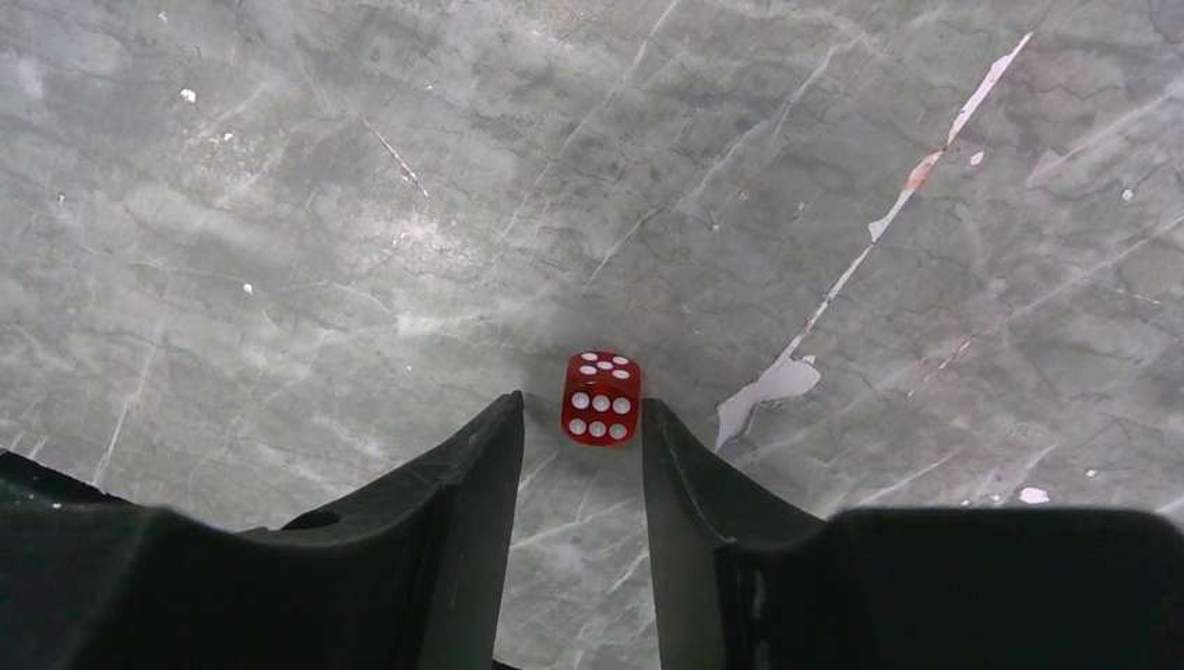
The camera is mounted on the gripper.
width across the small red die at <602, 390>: 1.8 cm
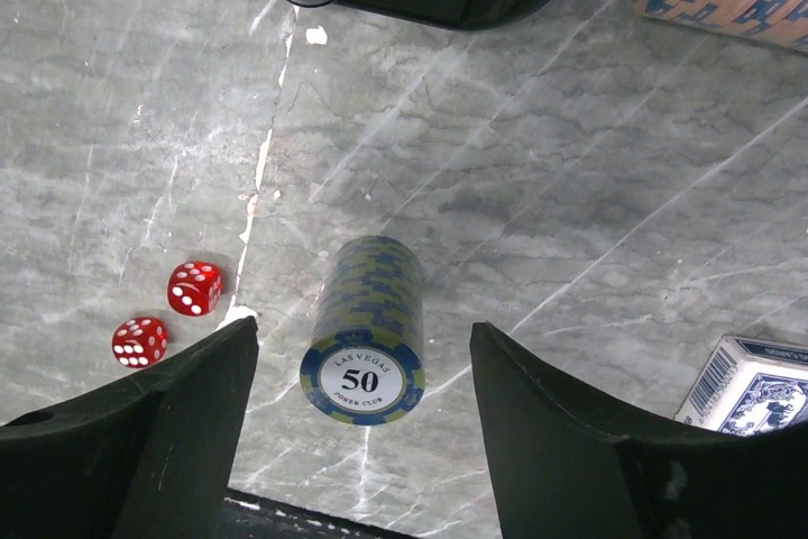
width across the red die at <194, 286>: 2.2 cm
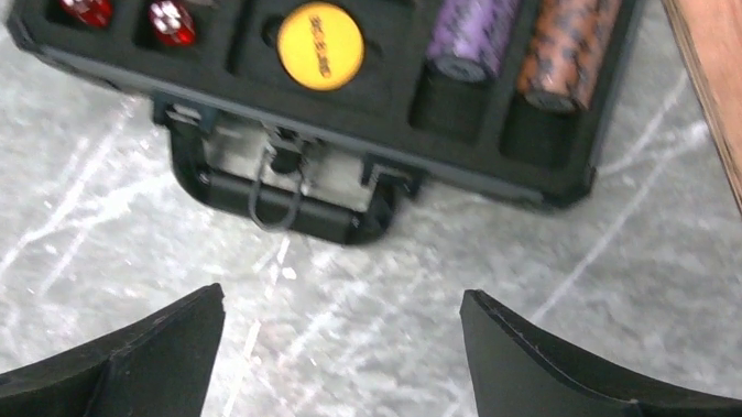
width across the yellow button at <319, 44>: 5.1 cm
